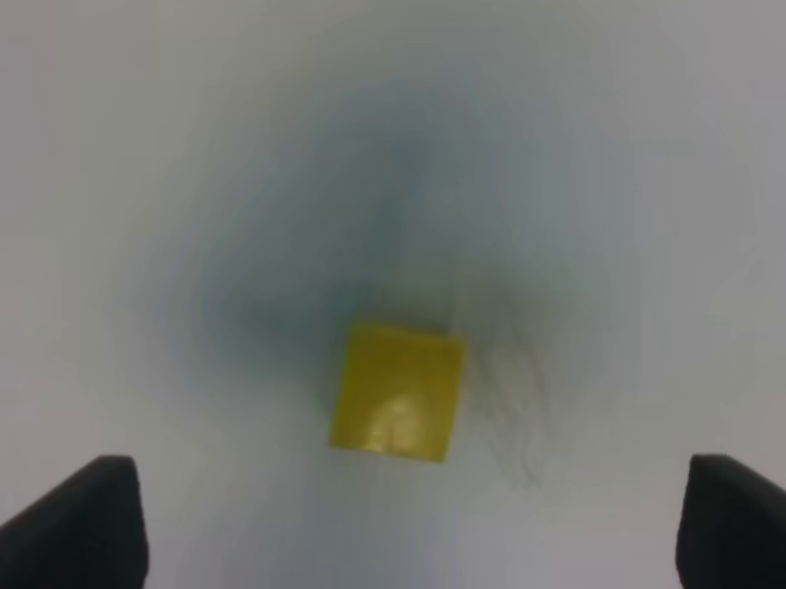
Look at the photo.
[request] How big is the sideways gap from the hand to the yellow cube, and which way in m? Leave out the unit. Count right as positive.
[reply] -0.002
[request] How far forward of the tool tip is the yellow cube, along the tool axis in m? Leave out the unit.
[reply] 0.117
